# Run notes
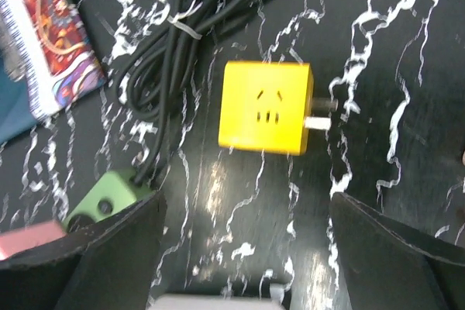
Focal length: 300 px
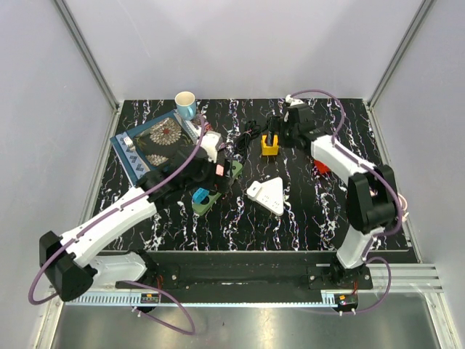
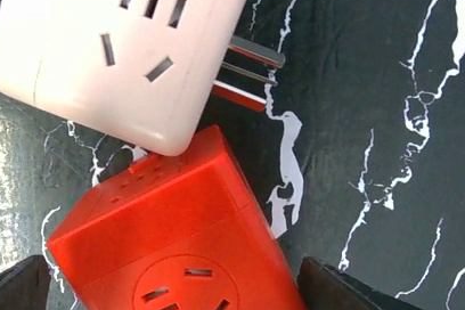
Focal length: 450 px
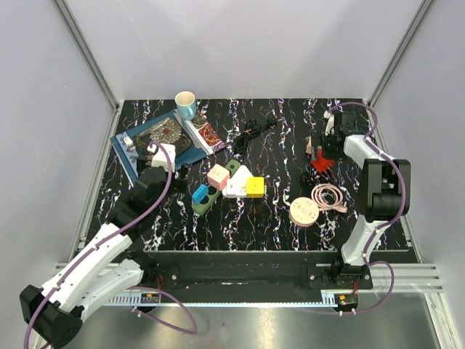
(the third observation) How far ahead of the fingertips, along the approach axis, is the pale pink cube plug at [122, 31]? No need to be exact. 2 centimeters.
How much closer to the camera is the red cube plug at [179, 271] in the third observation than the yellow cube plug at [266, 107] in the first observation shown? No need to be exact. 8 centimeters.
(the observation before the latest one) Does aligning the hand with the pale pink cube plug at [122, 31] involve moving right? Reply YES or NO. NO.
